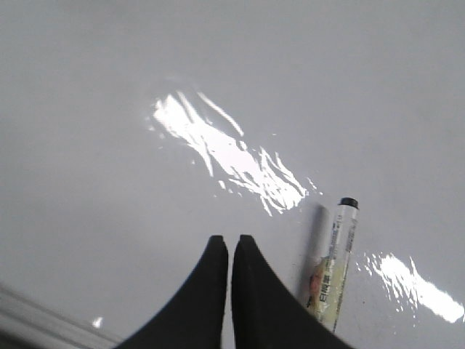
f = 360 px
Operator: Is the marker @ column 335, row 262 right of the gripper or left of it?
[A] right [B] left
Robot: A
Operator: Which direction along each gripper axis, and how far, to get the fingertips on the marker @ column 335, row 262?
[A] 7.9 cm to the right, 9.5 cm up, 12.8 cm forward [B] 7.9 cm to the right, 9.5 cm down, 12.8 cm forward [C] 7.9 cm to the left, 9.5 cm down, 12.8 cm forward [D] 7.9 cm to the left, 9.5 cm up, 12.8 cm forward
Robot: B
